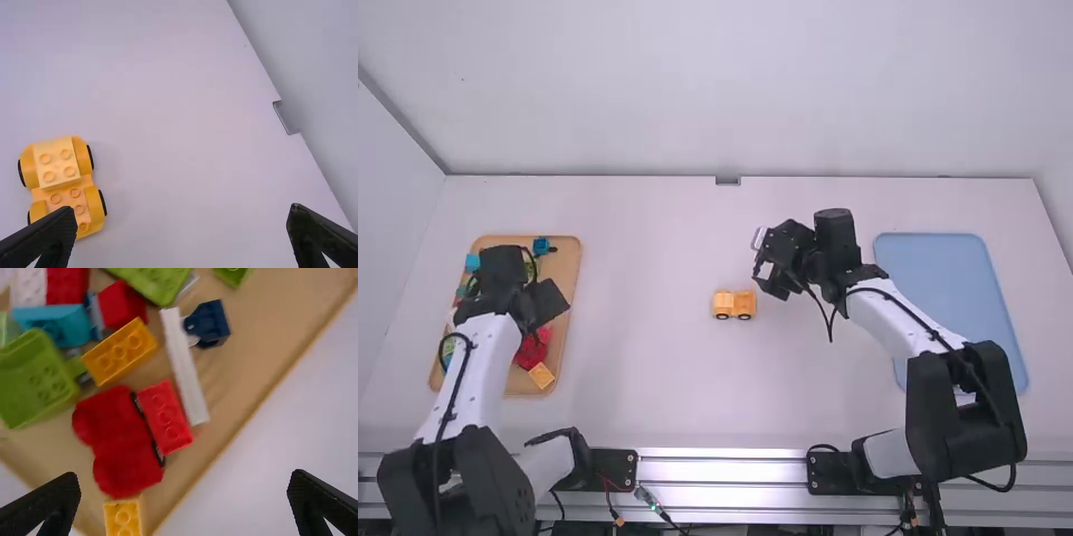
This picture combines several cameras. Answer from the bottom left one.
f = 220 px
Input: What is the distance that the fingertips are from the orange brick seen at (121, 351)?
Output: About 140 mm straight-line.
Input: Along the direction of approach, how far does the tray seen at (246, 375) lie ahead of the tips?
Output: About 132 mm, forward only.
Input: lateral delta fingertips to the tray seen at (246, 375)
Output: Around 61 mm right.
